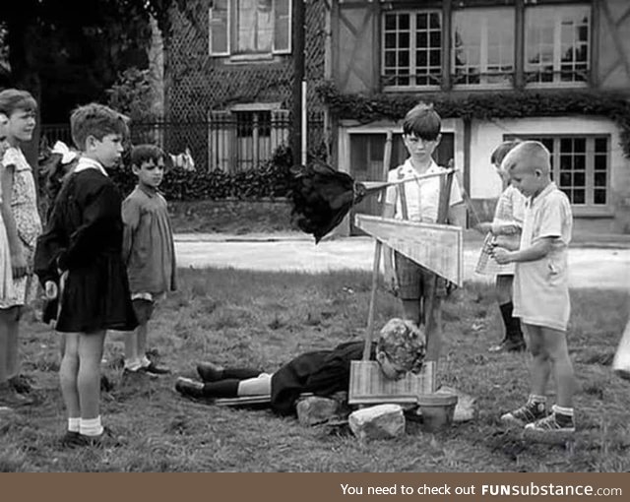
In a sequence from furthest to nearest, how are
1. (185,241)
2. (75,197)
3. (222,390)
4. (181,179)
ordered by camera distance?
(181,179), (185,241), (222,390), (75,197)

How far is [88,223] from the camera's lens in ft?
15.4

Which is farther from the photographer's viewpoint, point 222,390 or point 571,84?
point 571,84

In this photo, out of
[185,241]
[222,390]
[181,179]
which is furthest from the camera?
[181,179]

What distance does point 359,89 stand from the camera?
2302 centimetres

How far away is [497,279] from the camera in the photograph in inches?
299

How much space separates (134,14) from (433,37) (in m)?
11.6

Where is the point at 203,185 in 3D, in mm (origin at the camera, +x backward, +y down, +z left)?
(-23719, -1413, 2411)

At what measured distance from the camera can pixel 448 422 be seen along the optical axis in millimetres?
5227

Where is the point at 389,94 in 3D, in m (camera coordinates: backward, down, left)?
(-22.81, -3.24, -1.54)

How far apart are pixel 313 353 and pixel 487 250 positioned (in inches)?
41.0

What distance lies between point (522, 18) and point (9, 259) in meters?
18.5

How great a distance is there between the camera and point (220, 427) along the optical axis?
5.26 m

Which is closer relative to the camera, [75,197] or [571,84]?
[75,197]

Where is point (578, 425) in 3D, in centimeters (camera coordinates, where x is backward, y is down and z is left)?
(-527, 84, -126)

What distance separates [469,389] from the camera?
6215 mm

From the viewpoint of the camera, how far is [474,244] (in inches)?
769

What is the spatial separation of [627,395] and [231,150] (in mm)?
19714

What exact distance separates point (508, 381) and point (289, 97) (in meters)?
20.1

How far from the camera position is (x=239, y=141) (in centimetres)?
2520

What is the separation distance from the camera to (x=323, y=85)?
22.9 meters

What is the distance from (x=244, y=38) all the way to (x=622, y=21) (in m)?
9.15

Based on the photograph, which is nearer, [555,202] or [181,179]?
[555,202]
